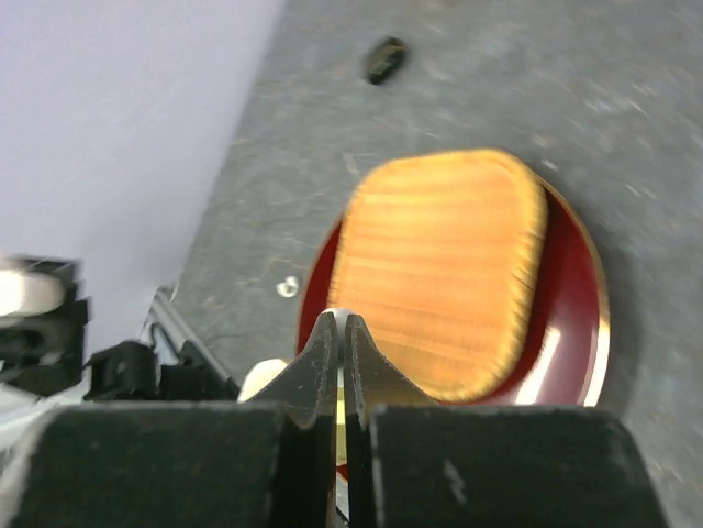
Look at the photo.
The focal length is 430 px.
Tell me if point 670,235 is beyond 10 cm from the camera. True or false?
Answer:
True.
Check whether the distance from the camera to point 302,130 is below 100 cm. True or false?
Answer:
True.
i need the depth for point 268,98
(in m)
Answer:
~0.713 m.
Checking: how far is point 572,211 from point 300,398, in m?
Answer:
~0.268 m.
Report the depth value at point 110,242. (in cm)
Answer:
~78.3 cm.
